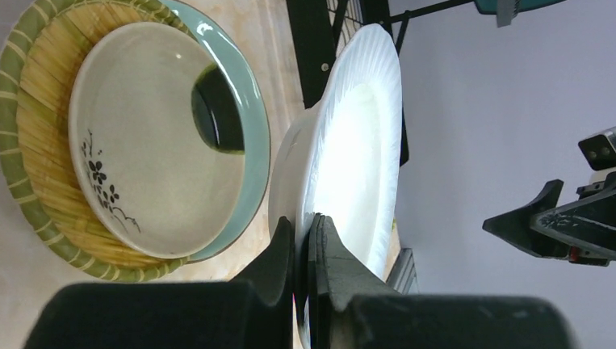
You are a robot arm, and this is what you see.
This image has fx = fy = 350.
Prompt: When you look at this photo, can you tell me which of the two, the point at <614, 88> or the point at <229, 239>, is positioned farther away from the camera that took it?
(1) the point at <229, 239> (2) the point at <614, 88>
Response: (2) the point at <614, 88>

Prompt: Between the point at <161, 51> and the point at <306, 145>, which is nearer the lens?
(1) the point at <161, 51> (2) the point at <306, 145>
Response: (2) the point at <306, 145>

Prompt: In this picture, how far from the camera is the point at <446, 284>?
(1) 1.41 meters (2) 0.52 meters (3) 2.32 meters (4) 0.86 meters
Response: (4) 0.86 meters

